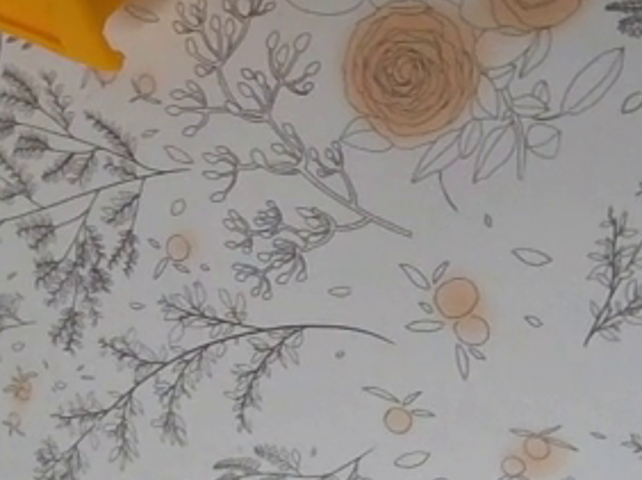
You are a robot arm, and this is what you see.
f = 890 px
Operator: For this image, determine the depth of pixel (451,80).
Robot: 9.7 in
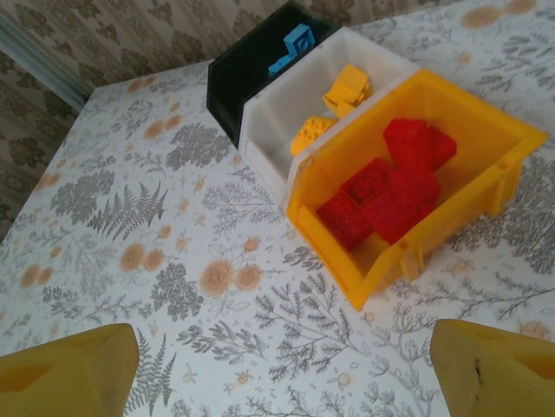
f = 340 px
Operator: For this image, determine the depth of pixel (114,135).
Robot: 24.9 in
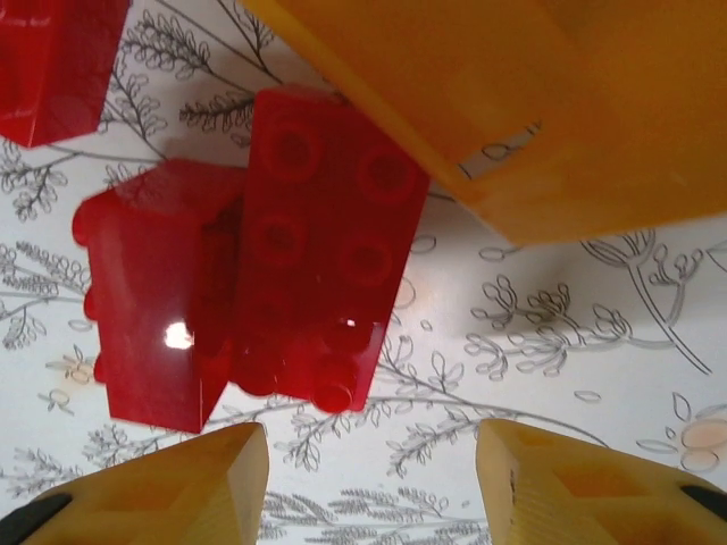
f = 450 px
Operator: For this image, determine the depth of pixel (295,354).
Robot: 3.6 in
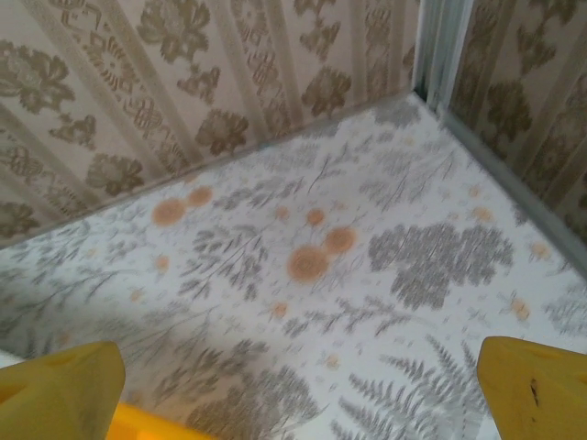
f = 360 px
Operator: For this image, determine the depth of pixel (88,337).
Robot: 13.7 in
